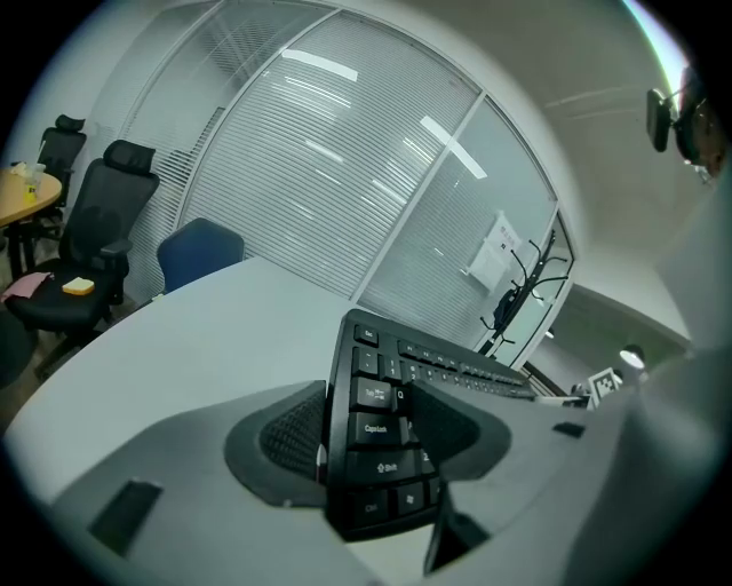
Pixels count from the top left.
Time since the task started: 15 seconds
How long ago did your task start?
The task started 15 seconds ago.

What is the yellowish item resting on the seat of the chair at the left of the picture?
It looks like a slice of bread.

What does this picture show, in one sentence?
It shows a fisheye view of an office, with a gripper at a black keyboard on a white table and chairs and glass partitions beyond.

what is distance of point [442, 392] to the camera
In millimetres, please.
Around 89 mm.

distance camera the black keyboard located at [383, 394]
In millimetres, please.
Around 105 mm.

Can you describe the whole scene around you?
A gripper with dark pads is positioned at a black keyboard on a white table in what looks like an office. Behind the table are glass partitions with blinds, and a dark coat stand is on the right. On the left are black office chairs, one with a slice of bread and a pink cloth on its seat, beside a round wooden table.

